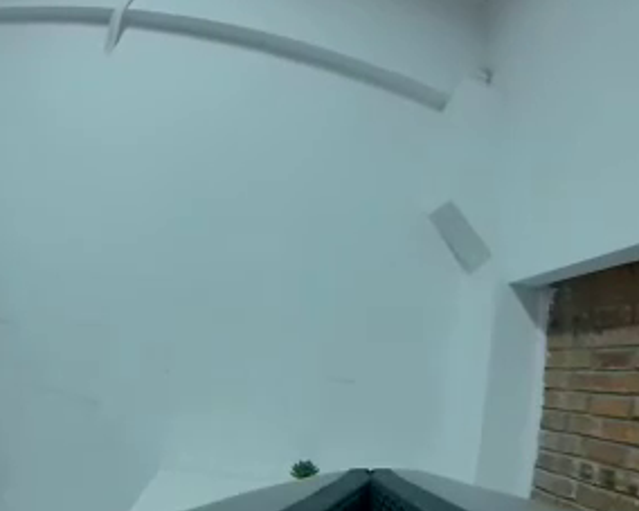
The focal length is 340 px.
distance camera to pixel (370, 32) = 121 centimetres
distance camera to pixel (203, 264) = 91 centimetres
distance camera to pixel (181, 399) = 80 centimetres
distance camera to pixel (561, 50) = 86 centimetres
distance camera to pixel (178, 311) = 86 centimetres
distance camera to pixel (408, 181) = 112 centimetres
